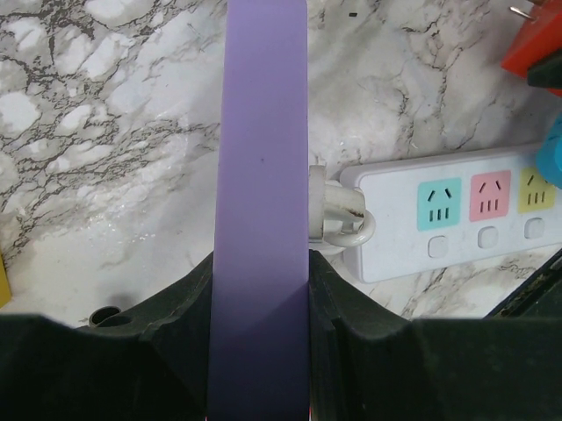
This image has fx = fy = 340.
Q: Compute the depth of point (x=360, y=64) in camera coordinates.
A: around 23.8 cm
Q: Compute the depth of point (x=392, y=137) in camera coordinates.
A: around 25.5 cm
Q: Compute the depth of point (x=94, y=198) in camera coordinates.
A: around 22.1 cm
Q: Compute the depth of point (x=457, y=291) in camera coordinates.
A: around 29.8 cm
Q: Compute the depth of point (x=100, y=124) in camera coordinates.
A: around 21.3 cm
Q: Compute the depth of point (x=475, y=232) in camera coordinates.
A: around 25.0 cm
